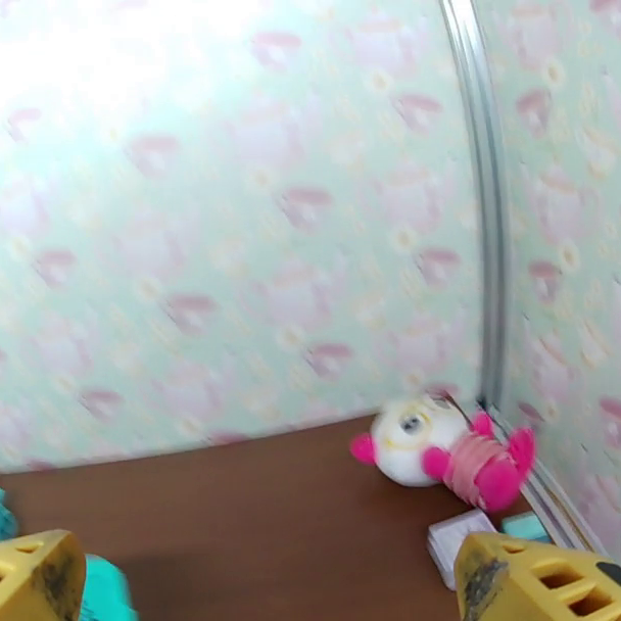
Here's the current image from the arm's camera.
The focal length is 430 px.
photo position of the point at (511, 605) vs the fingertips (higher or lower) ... lower
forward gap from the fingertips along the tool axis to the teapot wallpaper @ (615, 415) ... 8 inches
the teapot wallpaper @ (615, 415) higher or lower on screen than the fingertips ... higher
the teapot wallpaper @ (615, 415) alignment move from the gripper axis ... right 13 inches and down 5 inches
